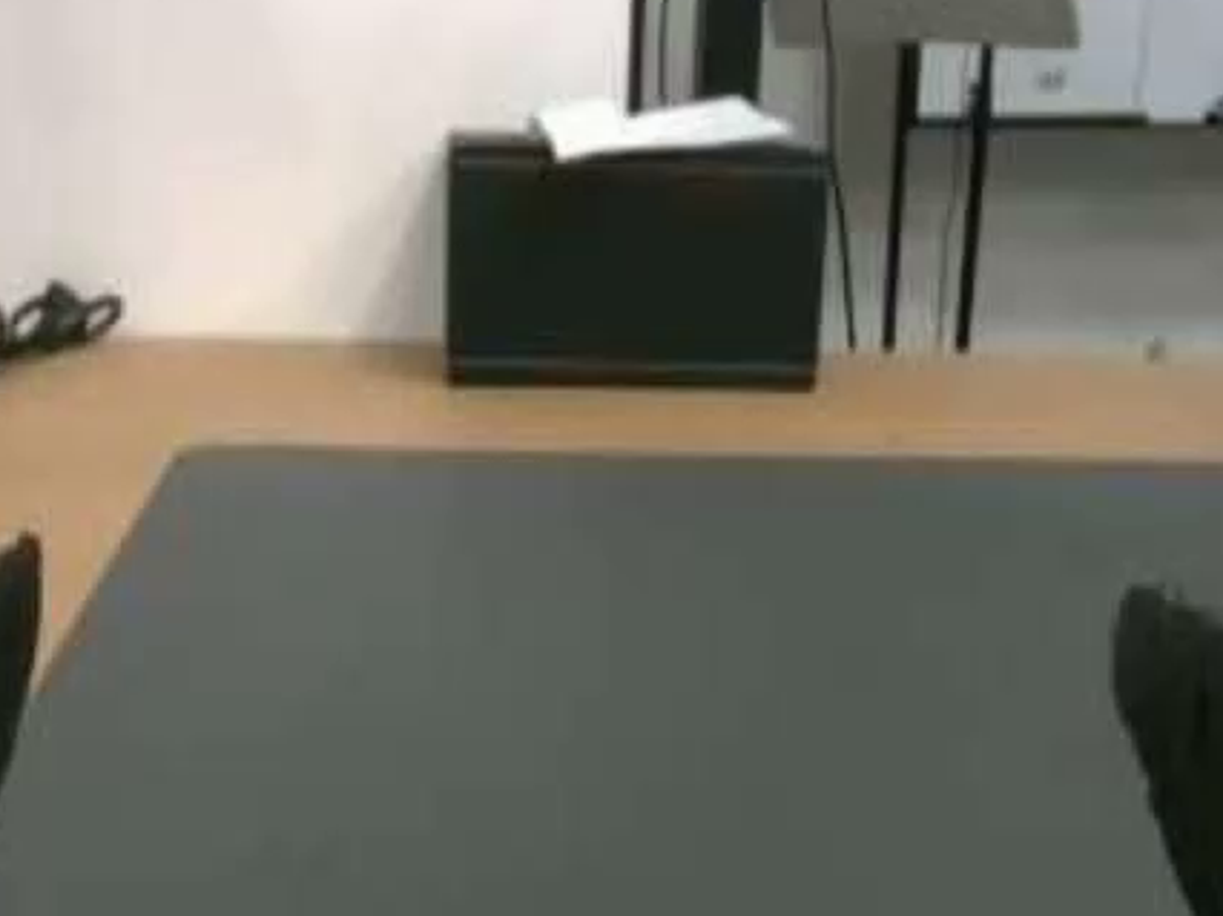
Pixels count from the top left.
distance camera to the black tissue box (centimetres): 74
the black tissue box overall length (centimetres): 20
